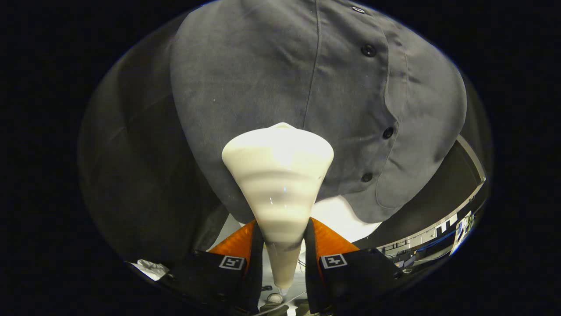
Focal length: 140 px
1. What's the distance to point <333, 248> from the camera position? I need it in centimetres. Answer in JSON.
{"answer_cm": 8}
